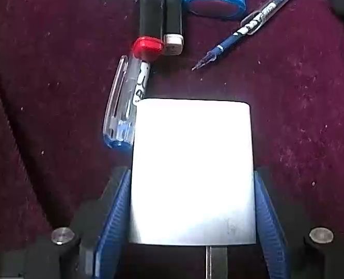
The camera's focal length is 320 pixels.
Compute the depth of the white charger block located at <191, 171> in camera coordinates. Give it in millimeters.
approx. 108 millimeters

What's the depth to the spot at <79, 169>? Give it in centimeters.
approx. 13.4 centimeters

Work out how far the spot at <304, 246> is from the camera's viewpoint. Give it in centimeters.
approx. 7.6 centimeters

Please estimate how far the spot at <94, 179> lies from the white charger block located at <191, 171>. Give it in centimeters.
approx. 4.8 centimeters

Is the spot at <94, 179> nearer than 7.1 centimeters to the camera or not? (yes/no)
no

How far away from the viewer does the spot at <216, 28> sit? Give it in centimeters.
approx. 17.1 centimeters

